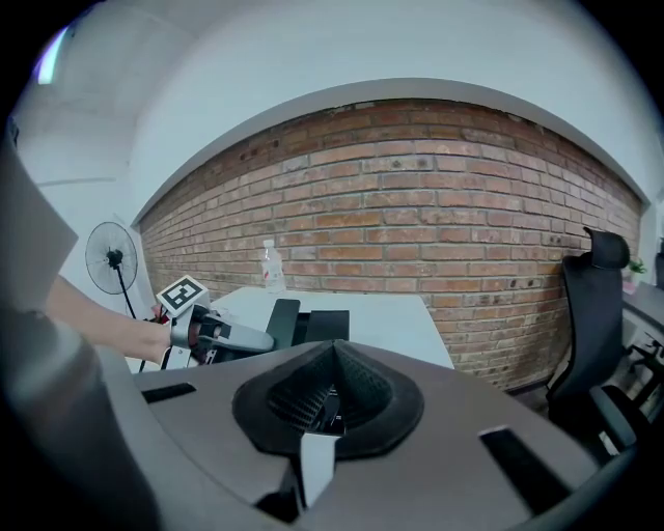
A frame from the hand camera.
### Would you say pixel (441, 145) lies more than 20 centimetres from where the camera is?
yes

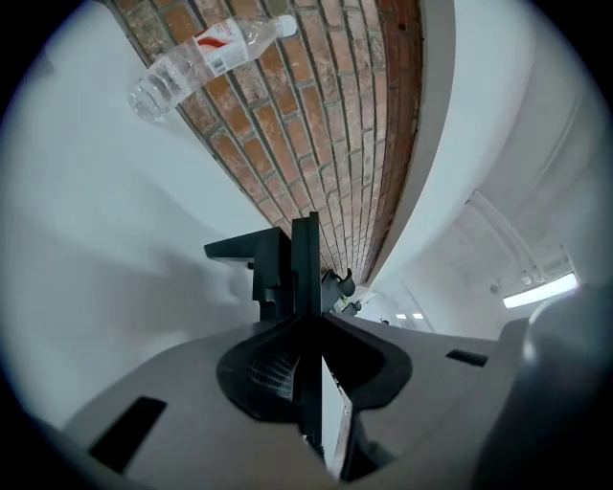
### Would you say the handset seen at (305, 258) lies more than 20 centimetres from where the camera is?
no

